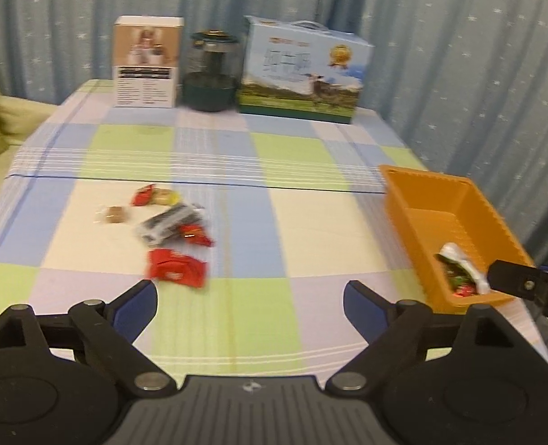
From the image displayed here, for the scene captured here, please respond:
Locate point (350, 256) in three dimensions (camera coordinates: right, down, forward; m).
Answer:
(0.104, 0.046, 0.446)

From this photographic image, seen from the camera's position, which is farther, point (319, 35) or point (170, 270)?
point (319, 35)

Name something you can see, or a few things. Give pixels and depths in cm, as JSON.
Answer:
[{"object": "checkered worktop", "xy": [259, 260], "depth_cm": 40.9}]

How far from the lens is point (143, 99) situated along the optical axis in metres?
0.635

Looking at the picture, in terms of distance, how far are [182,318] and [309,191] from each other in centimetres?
29.5

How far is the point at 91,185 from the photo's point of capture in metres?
0.440

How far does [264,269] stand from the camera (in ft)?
1.314

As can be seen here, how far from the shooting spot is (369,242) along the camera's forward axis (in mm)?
476

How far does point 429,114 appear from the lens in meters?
0.924

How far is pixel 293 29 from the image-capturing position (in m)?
0.604

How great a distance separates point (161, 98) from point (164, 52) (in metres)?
0.101

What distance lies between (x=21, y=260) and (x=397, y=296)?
46.7cm

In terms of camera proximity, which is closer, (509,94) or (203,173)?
(203,173)

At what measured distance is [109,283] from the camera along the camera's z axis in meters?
0.334

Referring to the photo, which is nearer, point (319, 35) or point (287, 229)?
point (287, 229)

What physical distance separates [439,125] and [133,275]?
0.963 meters

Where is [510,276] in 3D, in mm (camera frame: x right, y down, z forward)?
(152, 37, 175)

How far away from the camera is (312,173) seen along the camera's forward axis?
57.5 centimetres
